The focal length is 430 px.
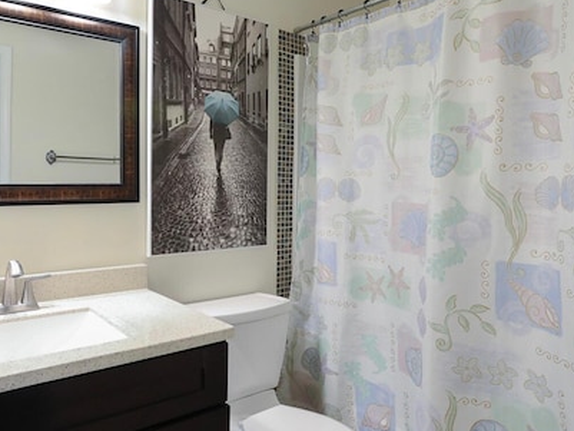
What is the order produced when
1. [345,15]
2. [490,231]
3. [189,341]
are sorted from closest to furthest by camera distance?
[189,341] < [490,231] < [345,15]

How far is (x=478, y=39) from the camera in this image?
5.12ft

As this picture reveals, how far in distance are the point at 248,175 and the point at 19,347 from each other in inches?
44.9

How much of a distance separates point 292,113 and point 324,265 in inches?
30.2

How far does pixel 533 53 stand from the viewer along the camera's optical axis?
1.48 meters

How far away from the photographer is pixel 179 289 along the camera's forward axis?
177cm

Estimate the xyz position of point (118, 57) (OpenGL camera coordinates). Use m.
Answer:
(-0.63, 0.59, -1.52)

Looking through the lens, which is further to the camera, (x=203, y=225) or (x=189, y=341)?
(x=203, y=225)

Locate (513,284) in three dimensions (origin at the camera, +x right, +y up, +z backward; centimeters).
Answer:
(73, -22, -155)

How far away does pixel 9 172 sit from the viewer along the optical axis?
130 cm

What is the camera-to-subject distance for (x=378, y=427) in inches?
76.1

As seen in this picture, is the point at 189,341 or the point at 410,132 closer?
the point at 189,341

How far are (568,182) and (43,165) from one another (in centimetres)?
166

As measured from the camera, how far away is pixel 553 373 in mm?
1489

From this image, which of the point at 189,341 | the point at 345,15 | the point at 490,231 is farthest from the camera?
the point at 345,15

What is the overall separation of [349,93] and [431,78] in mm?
366

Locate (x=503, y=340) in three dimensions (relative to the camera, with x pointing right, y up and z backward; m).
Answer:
(0.71, -0.41, -1.58)

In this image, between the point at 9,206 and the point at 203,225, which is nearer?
the point at 9,206

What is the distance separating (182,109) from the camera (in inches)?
66.9

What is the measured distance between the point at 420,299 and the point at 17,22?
174 centimetres

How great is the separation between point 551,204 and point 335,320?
3.18ft

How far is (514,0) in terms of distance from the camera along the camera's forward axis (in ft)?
4.91

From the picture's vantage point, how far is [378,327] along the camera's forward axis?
6.29 feet
